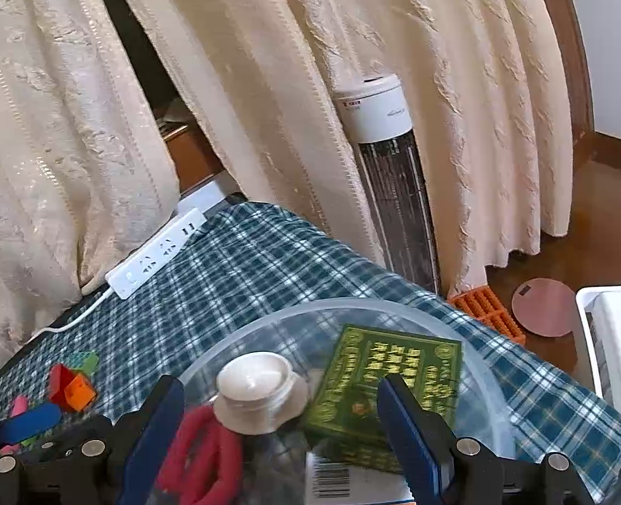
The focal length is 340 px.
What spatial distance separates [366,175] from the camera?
1.880 feet

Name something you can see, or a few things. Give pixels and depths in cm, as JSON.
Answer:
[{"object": "orange block", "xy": [490, 313], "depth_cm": 91.0}, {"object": "tower heater", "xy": [390, 168], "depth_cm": 58.4}, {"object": "bowl", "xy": [493, 397], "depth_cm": 13.6}, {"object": "cup", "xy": [256, 392], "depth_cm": 19.5}]

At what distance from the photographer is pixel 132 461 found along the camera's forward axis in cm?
6.0

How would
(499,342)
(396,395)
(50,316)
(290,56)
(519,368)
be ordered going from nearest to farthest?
(396,395) < (519,368) < (499,342) < (290,56) < (50,316)

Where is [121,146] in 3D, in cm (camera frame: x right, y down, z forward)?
(-24.9, -15.0, 38.7)

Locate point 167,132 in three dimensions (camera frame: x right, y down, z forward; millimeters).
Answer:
(-249, -220, 536)

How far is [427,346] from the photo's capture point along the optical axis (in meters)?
0.155

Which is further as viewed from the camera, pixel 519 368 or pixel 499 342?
pixel 499 342

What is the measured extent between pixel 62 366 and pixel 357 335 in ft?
1.238

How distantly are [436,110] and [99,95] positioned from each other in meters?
0.657

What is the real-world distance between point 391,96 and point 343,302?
1.344ft

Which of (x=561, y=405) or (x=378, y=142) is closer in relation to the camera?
(x=561, y=405)

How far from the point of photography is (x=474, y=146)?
81.4 cm

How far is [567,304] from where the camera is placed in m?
0.925

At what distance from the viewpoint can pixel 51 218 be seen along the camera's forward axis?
0.419 metres

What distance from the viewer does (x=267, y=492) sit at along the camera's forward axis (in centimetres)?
16.3

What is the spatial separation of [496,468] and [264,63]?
0.516 meters

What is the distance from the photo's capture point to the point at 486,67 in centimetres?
73.1
